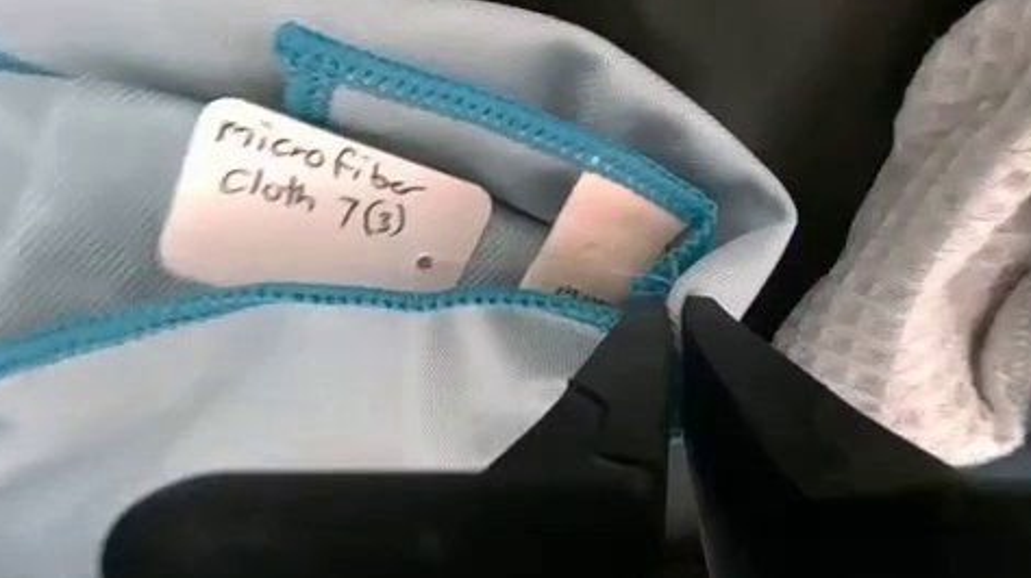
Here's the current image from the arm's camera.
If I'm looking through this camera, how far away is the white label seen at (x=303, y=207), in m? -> Roughly 0.118 m.
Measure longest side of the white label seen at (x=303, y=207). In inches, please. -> It's 1.9 in long.
